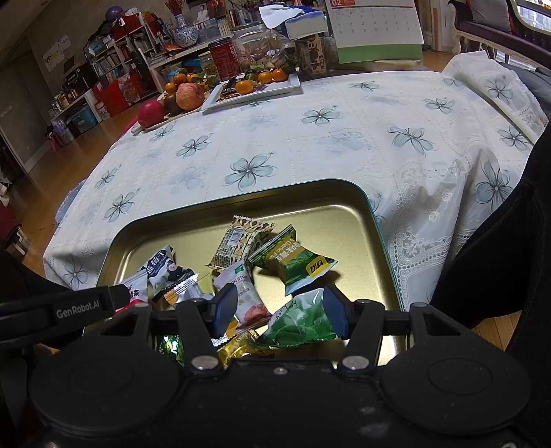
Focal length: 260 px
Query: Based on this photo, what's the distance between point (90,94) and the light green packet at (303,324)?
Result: 140.8 inches
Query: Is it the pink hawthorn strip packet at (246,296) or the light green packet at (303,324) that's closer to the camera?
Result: the light green packet
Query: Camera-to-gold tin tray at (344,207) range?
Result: 10.6 inches
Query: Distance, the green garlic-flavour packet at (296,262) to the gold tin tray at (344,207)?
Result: 3.7 inches
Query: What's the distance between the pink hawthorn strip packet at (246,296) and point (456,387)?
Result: 7.3 inches
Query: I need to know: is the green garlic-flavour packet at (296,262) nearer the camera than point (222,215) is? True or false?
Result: true
